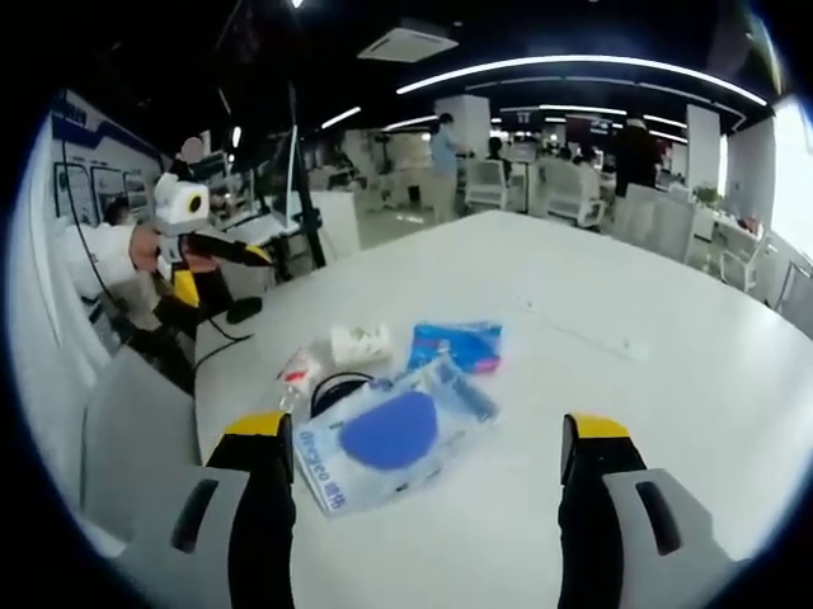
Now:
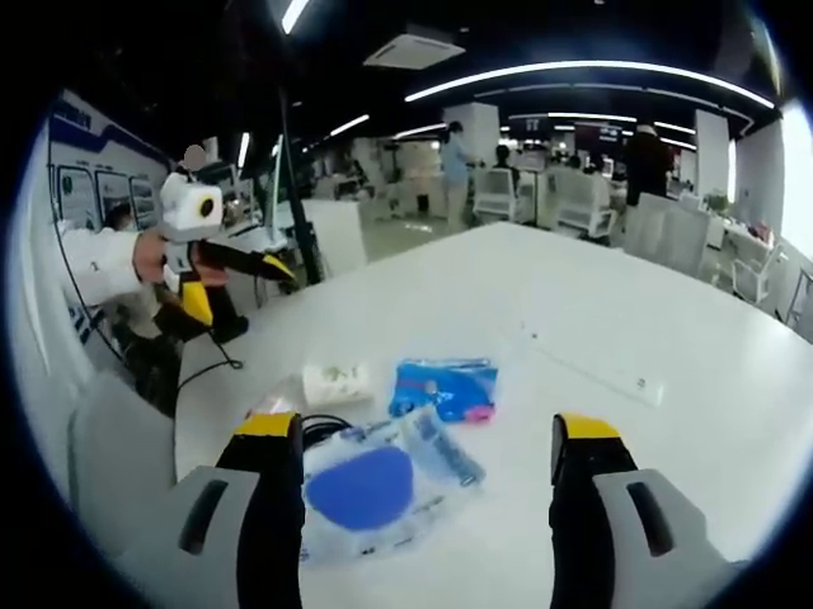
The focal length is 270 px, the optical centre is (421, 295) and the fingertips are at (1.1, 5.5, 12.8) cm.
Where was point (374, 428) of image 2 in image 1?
[399, 377]
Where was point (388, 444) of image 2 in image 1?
[412, 390]
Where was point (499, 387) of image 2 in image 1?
[503, 344]
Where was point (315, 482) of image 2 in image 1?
[348, 429]
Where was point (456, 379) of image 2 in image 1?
[466, 338]
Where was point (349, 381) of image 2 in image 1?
[373, 340]
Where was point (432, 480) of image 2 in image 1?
[454, 418]
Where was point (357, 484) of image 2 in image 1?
[387, 426]
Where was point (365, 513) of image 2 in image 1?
[395, 452]
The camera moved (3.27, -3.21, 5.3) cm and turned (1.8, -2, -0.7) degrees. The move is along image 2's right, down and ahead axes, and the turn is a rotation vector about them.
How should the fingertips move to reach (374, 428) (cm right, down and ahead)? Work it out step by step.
Same point in image 1: (399, 377)
Lens distortion: too large to triangulate
Estimated depth ≈ 25.5 cm
Right of the camera ≈ -4.9 cm
Down from the camera ≈ 13.9 cm
Offset = (right, down, depth) − fingertips = (-4.9, 13.9, 25.5) − (1.1, 5.5, 12.8) = (-6.0, 8.4, 12.7) cm
Is that point where the fingertips would close? no
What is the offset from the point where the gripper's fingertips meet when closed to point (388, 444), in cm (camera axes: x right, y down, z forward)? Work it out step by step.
Same point in image 1: (412, 390)
Lens distortion: too large to triangulate
Estimated depth ≈ 24.2 cm
Right of the camera ≈ -3.3 cm
Down from the camera ≈ 15.2 cm
Offset = (right, down, depth) − fingertips = (-3.3, 15.2, 24.2) − (1.1, 5.5, 12.8) = (-4.4, 9.7, 11.4) cm
Is that point where the fingertips would close? no
